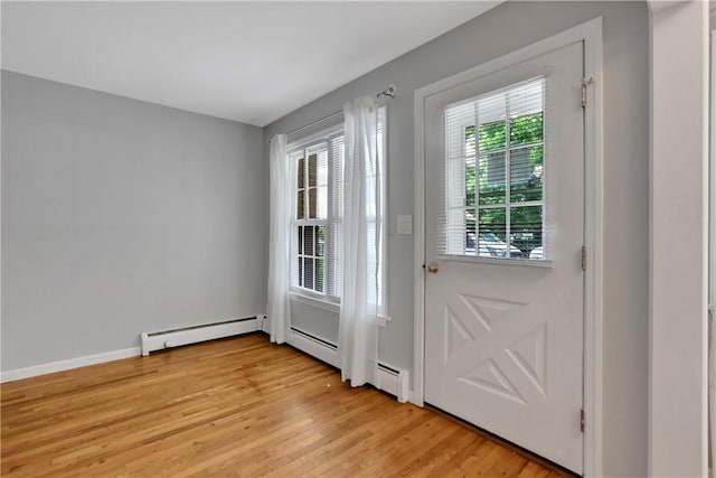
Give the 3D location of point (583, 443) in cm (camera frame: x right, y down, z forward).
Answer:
(110, 100, 169)

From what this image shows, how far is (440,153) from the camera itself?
231cm

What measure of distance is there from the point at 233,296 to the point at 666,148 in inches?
158

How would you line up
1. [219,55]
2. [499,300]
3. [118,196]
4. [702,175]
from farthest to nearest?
[118,196]
[219,55]
[499,300]
[702,175]

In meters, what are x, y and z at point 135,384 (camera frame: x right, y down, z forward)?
(-1.81, 1.19, 2.84)

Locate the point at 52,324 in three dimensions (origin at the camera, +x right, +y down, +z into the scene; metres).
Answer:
(-2.72, 0.76, 3.09)

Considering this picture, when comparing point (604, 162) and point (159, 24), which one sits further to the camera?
point (159, 24)

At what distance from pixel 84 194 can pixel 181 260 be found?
1057 millimetres

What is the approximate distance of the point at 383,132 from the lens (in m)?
2.72

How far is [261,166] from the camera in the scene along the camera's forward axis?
173 inches

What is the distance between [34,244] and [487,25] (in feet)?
12.8

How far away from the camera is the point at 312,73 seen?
2.91 meters

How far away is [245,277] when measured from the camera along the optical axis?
4.25m

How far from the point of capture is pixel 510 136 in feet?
6.44

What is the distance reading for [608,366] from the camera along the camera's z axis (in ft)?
5.36

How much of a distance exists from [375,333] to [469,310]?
2.76ft

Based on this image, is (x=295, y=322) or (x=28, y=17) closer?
(x=28, y=17)

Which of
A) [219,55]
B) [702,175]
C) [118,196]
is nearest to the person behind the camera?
[702,175]

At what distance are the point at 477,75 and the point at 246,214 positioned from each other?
3.08 m

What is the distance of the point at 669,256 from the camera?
141 centimetres

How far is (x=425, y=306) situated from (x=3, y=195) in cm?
352

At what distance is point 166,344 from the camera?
11.8 feet

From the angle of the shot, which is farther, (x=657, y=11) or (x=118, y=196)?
(x=118, y=196)
